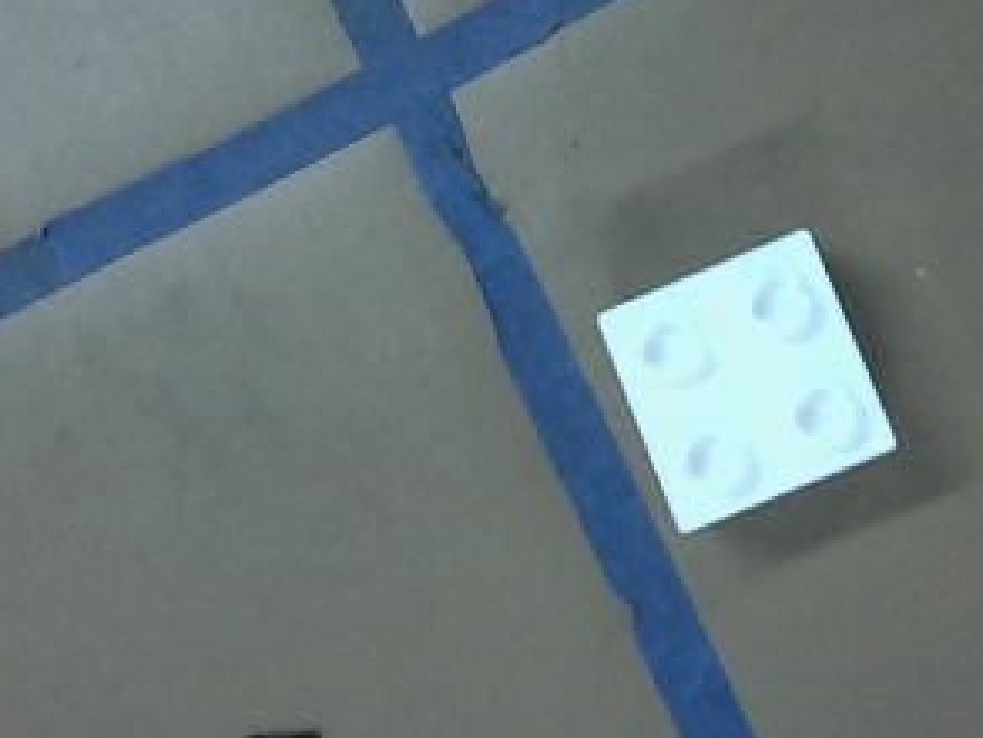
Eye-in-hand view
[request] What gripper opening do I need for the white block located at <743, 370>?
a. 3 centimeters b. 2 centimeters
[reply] a
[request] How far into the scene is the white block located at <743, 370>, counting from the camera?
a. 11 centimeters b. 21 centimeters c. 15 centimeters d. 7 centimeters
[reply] b
